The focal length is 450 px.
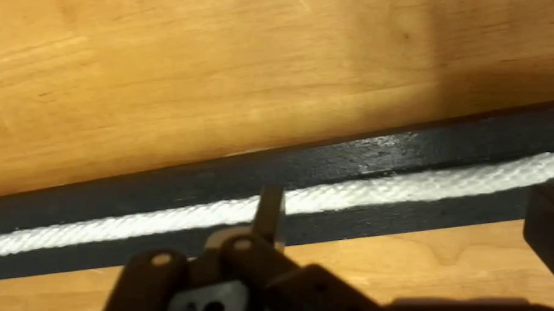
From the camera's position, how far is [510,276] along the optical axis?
330mm

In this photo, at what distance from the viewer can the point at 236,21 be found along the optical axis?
0.316m

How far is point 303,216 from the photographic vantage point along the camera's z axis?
11.71 inches

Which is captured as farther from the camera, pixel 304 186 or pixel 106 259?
pixel 106 259

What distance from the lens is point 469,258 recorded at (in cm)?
33.4

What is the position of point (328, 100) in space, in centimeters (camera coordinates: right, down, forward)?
(3.7, -3.9, 31.9)

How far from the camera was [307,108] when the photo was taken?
326 millimetres

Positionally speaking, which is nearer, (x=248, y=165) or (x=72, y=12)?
(x=248, y=165)

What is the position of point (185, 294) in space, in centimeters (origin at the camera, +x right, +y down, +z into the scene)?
(-2.1, 3.3, 10.9)

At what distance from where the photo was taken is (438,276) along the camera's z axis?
1.139ft

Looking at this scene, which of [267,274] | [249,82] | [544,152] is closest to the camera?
[267,274]

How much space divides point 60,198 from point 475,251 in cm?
31.1

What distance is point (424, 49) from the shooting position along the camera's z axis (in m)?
0.287

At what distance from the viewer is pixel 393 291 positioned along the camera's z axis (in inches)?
14.34

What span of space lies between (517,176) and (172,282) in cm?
22.0

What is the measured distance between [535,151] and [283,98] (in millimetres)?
171

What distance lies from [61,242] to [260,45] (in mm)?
212
